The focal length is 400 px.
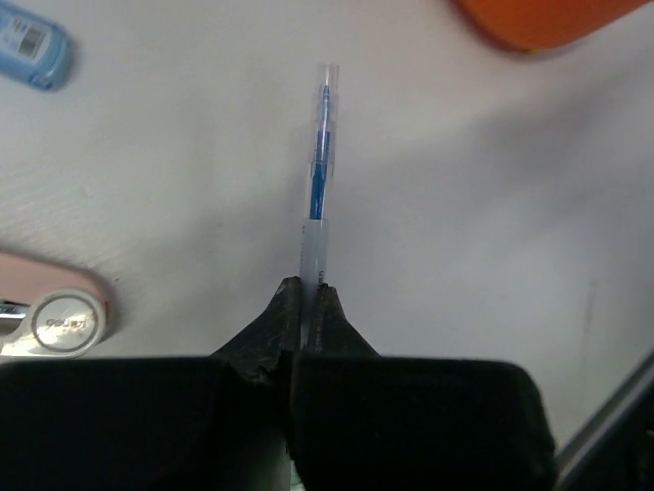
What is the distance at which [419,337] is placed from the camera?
0.234 m

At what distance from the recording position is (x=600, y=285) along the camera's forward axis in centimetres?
30.4

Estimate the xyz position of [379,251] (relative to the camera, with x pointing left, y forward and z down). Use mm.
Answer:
(-30, 227, 1)

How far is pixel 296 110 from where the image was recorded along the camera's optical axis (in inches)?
8.39

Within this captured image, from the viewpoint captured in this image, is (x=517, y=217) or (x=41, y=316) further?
(x=517, y=217)

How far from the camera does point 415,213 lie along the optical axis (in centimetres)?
23.9

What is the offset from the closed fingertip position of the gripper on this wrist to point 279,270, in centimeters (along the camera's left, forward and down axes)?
(1.8, 5.4, -0.6)

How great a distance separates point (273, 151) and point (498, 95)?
170 mm

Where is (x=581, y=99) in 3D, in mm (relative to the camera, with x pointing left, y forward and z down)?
(-199, 310, -117)

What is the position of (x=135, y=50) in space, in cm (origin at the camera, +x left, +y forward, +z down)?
(8.8, 18.3, -9.1)

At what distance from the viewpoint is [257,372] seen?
0.229ft

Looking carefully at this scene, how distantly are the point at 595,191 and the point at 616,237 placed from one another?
0.140 ft

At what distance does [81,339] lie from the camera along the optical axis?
0.478 ft

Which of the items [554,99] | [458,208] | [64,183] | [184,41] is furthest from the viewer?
[554,99]

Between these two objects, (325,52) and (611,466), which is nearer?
(325,52)

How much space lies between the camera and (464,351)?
24.7 cm

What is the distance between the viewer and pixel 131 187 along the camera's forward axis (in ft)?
0.586

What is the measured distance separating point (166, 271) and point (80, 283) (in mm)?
39

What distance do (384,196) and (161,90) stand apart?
0.127 metres

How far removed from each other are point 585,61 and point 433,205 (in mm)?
198

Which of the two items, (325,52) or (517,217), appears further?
(517,217)

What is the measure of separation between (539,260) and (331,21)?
20.6 cm

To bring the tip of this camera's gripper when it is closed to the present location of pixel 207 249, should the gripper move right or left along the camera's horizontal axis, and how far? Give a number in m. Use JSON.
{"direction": "left", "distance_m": 0.050}

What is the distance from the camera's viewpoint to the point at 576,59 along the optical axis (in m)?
0.311

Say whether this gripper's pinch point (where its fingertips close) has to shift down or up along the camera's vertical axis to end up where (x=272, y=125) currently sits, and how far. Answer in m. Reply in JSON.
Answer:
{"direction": "up", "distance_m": 0.081}

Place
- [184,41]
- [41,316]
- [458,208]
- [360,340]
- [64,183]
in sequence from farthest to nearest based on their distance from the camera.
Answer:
[458,208], [184,41], [64,183], [41,316], [360,340]

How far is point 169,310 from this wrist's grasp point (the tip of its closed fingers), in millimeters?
74
